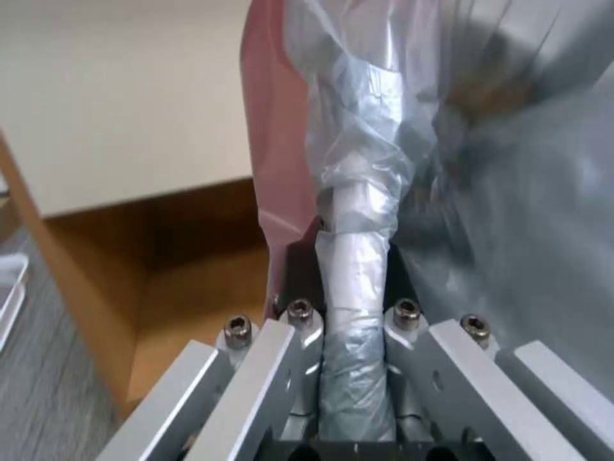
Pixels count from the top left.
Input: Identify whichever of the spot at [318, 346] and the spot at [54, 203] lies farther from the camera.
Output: the spot at [54, 203]
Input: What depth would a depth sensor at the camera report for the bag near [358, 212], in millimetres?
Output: 100mm
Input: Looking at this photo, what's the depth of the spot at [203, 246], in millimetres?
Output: 578mm
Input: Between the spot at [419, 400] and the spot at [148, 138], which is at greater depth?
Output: the spot at [148, 138]
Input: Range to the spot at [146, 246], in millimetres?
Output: 539mm
